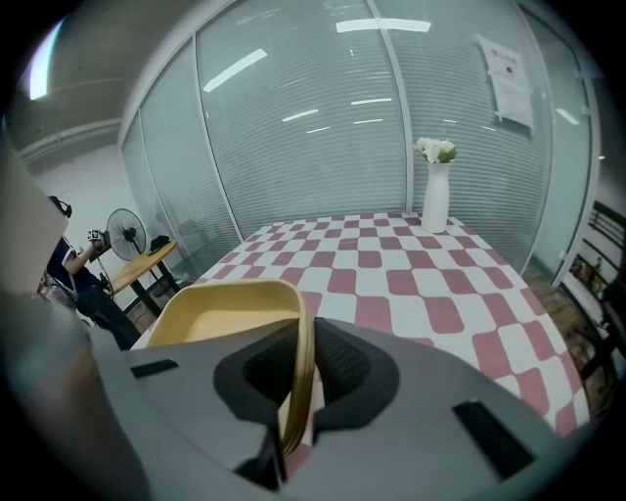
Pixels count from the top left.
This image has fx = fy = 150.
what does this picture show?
it's a wide-angle view of a gripper grasping a yellow tray at a checkered table, with a vase of white flowers in an office-like room.
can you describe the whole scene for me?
a gripper is holding the edge of a pale yellow tray over a table with a pink and white checkered cover. a white vase with white flowers stands toward the far end of the table, in front of glass partitions with blinds. off to the left there's a person near a fan and a wooden table.
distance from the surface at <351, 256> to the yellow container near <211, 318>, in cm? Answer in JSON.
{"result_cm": 36.5}
